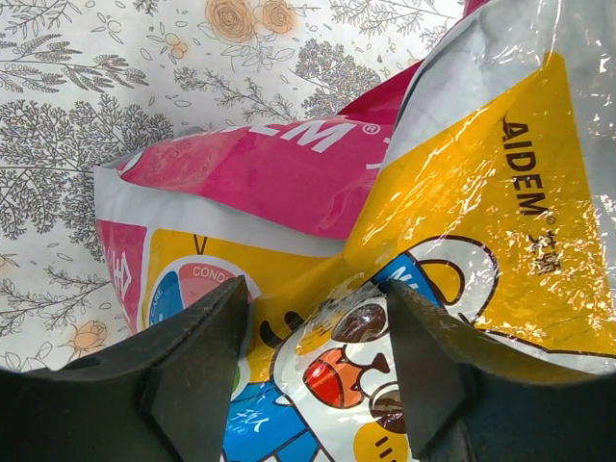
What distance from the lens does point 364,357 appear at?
0.154 metres

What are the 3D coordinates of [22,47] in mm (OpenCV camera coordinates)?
(-171, -110, 252)

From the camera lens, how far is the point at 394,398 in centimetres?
16.4

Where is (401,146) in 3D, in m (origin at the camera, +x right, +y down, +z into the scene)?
(0.025, -0.023, 0.110)

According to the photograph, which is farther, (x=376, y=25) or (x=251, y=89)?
(x=376, y=25)

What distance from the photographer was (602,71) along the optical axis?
109 mm

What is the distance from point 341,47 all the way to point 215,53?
118mm

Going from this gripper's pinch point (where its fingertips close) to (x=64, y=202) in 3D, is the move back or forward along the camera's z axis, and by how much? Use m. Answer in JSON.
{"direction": "forward", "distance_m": 0.111}

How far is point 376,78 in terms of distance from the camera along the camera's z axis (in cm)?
38.6

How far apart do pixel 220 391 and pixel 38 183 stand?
212 mm

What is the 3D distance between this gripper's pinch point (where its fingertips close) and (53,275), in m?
0.191

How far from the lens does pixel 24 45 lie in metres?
0.253

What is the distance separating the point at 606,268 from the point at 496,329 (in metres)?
0.041

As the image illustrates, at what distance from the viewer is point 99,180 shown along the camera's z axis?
0.254 m

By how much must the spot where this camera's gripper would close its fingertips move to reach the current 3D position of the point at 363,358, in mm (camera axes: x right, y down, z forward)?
(18, 28, 6)

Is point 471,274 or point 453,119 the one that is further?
point 471,274

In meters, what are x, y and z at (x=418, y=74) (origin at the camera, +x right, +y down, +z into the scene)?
(0.030, -0.042, 0.111)

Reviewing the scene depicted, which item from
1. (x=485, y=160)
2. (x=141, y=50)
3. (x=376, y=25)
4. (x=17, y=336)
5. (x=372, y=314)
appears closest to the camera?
(x=485, y=160)

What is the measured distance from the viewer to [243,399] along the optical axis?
14.8 centimetres

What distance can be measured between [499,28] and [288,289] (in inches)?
3.64

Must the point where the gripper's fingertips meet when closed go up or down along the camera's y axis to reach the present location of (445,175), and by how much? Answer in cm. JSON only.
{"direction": "up", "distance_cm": 3.6}

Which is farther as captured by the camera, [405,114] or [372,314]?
[372,314]

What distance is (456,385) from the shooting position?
72 millimetres

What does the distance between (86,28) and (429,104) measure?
0.255m

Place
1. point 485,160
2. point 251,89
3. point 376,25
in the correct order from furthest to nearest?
1. point 376,25
2. point 251,89
3. point 485,160

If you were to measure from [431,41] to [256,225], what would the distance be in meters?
0.369

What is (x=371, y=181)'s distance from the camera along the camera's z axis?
131 millimetres
